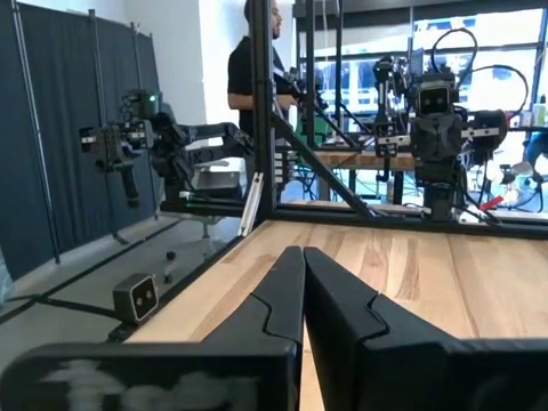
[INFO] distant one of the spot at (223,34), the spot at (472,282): the spot at (223,34)
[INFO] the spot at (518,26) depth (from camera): 3.79 m
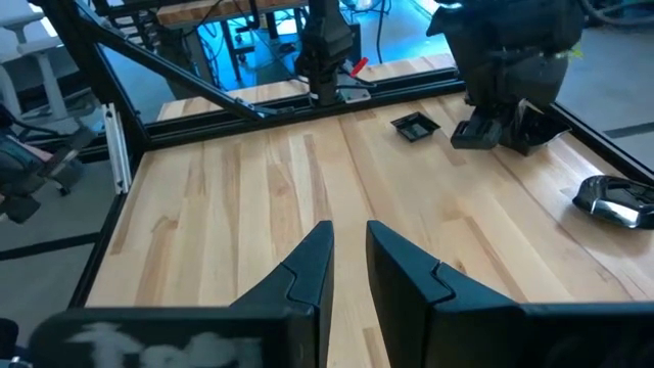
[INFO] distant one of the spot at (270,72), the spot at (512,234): the spot at (270,72)
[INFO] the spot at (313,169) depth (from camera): 0.54 m
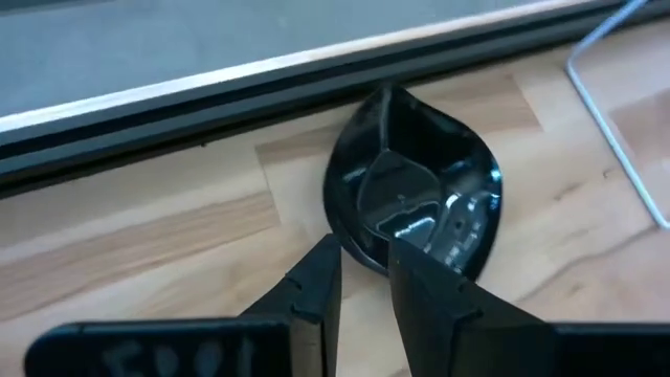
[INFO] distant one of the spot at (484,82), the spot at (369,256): the spot at (484,82)
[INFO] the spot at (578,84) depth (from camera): 0.22 m
